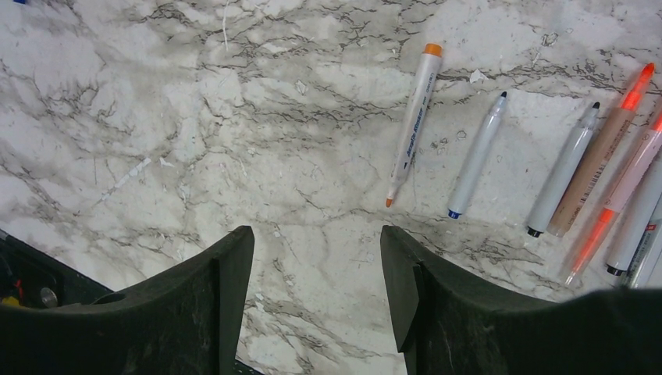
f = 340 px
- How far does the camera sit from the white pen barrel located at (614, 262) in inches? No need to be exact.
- 8 in
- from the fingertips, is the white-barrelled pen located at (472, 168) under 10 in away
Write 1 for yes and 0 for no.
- 1
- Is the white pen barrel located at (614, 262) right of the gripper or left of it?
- right
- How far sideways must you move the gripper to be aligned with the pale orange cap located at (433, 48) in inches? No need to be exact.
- right: 3 in
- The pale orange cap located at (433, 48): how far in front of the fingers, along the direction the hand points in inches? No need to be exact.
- 5 in
